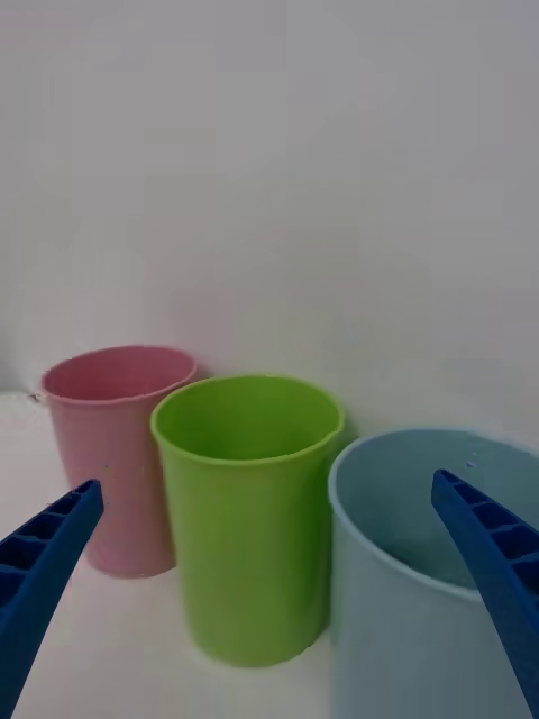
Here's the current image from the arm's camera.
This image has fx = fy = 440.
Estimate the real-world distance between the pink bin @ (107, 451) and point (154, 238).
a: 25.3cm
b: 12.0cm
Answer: a
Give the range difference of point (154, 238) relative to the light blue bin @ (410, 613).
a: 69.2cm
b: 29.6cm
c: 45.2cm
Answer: b
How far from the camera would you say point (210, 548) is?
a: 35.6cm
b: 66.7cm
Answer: a
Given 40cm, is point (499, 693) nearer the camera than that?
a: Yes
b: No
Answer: a
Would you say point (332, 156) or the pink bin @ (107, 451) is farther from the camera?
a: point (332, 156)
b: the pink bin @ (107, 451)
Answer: b
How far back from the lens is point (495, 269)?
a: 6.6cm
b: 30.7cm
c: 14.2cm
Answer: b
